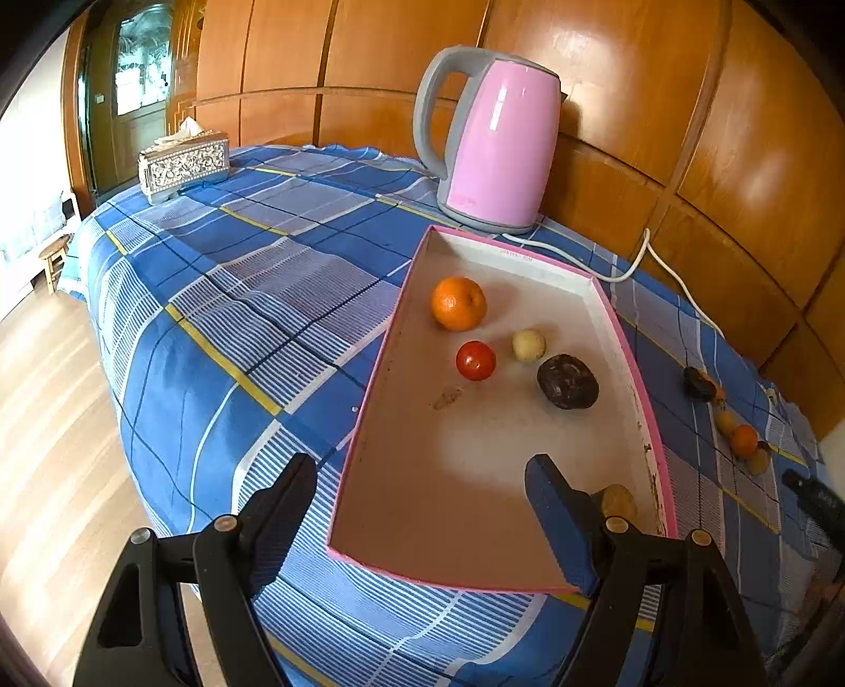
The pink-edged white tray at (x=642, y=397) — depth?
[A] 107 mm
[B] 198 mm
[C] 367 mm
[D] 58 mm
B
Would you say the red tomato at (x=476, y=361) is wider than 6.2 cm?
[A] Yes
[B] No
B
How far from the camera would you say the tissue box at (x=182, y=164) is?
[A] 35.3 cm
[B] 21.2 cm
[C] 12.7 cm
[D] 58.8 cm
A
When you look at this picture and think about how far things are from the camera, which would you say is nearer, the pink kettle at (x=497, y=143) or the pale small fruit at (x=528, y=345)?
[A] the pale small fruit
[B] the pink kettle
A
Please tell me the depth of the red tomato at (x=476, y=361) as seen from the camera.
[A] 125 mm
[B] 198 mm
B
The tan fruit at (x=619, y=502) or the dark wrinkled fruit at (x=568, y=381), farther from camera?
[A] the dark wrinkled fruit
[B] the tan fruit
A
